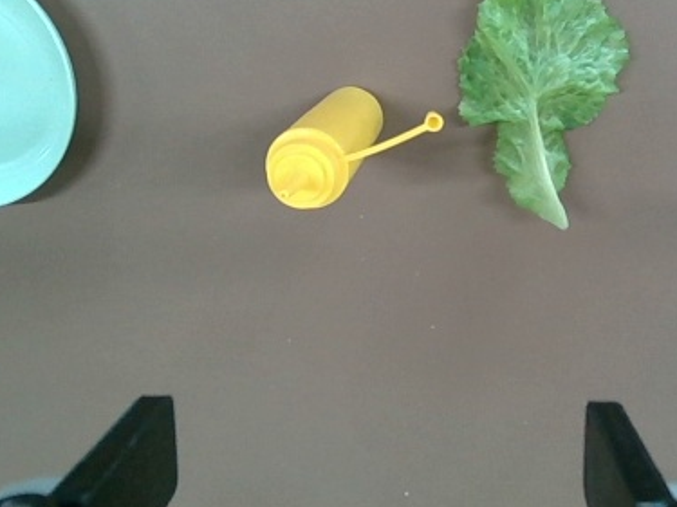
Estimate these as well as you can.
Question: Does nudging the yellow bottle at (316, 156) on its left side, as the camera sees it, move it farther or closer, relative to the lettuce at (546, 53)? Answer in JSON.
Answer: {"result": "closer"}

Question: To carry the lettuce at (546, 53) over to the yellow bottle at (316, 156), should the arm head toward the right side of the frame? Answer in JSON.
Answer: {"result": "no"}

